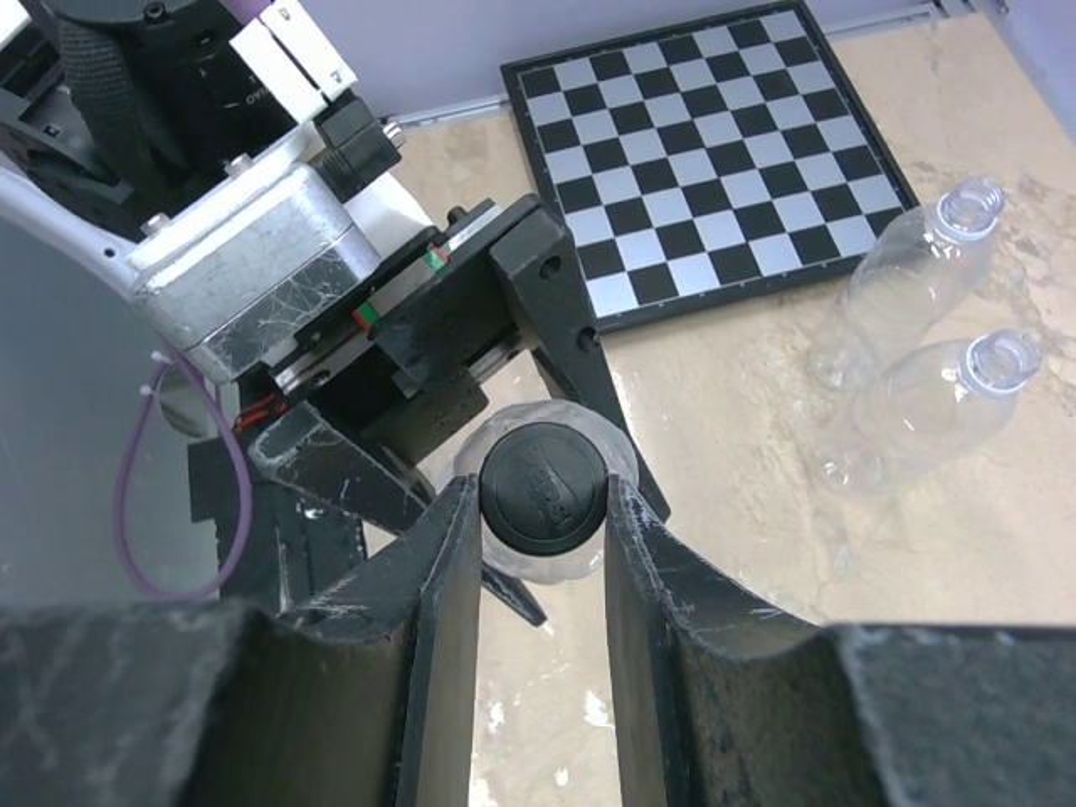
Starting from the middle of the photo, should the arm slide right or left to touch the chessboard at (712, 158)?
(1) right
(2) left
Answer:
1
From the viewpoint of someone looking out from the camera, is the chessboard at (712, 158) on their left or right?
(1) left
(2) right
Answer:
2
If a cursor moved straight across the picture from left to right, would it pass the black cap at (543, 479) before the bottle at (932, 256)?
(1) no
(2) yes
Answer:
2
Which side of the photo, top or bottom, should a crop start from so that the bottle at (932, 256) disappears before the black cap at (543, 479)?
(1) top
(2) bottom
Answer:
1
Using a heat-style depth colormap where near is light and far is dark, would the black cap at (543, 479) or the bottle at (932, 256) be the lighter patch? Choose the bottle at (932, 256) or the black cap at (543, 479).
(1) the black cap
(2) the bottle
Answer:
1
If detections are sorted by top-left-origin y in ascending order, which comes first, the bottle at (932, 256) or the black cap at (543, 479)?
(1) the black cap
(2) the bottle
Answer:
2
